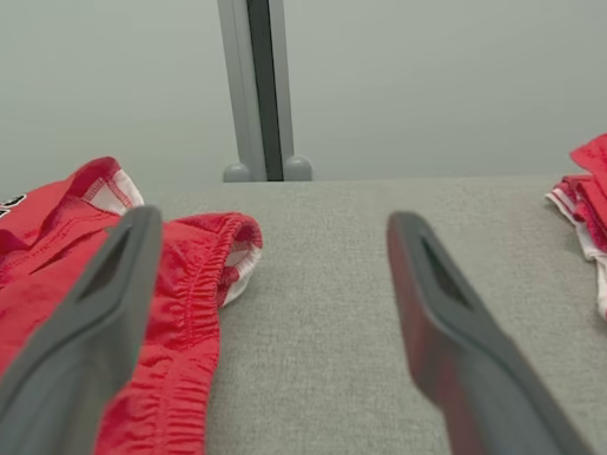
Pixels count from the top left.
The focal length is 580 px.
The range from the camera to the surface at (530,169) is 82.5 cm.
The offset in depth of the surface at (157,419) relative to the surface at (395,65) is -57.5 cm.
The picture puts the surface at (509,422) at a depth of 7.0 cm.
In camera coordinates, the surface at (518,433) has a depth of 6.8 cm.
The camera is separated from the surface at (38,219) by 32.9 cm.
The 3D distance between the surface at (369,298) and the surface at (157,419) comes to 14.0 cm.
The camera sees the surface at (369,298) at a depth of 30.4 cm.
